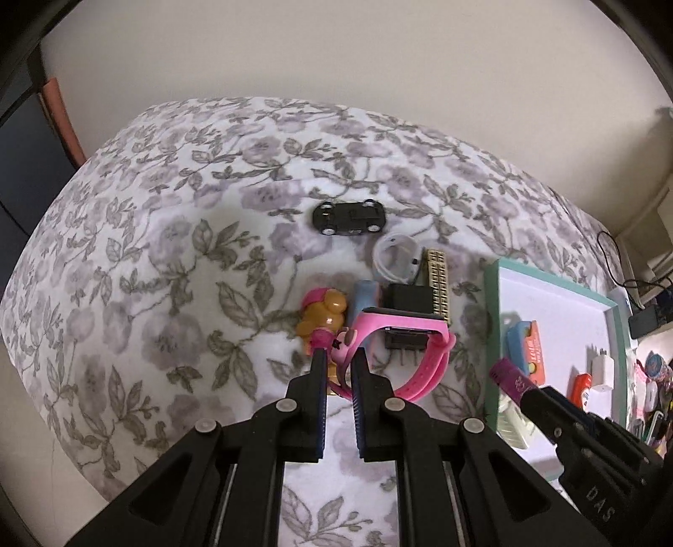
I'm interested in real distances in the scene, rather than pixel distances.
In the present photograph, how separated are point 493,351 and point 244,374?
0.22 metres

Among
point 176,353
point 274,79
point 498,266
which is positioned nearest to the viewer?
point 176,353

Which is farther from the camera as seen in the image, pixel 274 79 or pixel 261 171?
pixel 274 79

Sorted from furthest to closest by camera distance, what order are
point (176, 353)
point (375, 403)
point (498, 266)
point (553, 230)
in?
point (553, 230) → point (498, 266) → point (176, 353) → point (375, 403)

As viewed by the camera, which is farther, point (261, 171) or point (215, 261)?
point (261, 171)

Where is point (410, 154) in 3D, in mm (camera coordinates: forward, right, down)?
(348, 110, -180)

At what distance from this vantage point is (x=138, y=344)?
19.1cm

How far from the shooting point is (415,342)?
194 millimetres

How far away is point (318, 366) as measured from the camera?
10.0 cm

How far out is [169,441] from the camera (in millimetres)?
152

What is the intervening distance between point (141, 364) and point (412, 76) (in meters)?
0.56

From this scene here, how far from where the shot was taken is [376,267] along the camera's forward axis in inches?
9.02

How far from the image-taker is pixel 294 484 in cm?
14.9

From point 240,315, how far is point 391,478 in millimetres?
190

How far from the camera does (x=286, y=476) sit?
152 mm

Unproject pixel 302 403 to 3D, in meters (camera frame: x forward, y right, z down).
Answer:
(0.079, -0.012, 0.044)

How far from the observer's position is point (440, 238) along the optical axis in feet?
0.88

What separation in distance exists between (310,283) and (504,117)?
0.45m

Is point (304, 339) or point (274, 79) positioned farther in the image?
point (274, 79)

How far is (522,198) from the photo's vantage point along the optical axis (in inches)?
13.09

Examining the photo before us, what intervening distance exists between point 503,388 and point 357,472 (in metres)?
0.13

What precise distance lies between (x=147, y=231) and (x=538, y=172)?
2.186 ft

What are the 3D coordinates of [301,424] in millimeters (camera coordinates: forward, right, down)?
(70, -11, 47)
